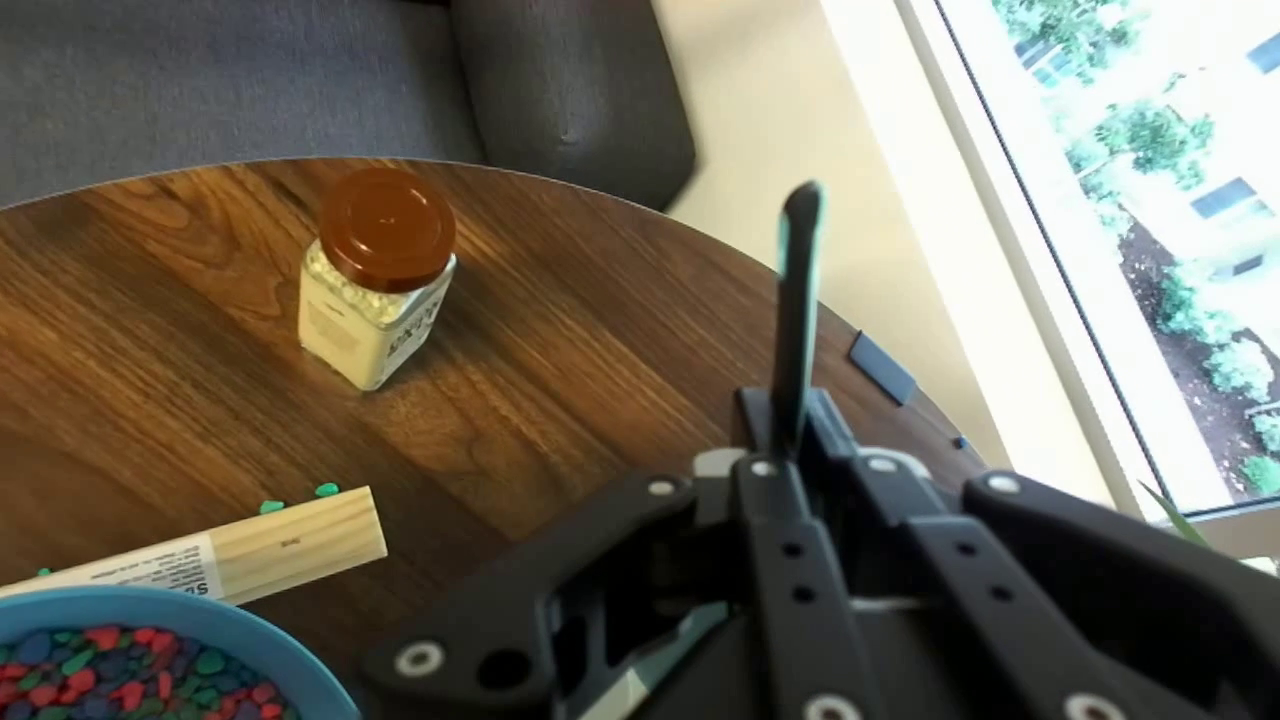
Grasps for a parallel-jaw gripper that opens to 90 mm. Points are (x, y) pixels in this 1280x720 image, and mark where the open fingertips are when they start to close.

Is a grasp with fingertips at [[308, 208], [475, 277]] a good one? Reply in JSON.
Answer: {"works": true}

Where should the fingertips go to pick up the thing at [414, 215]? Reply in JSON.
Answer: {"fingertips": [[307, 204], [454, 320]]}

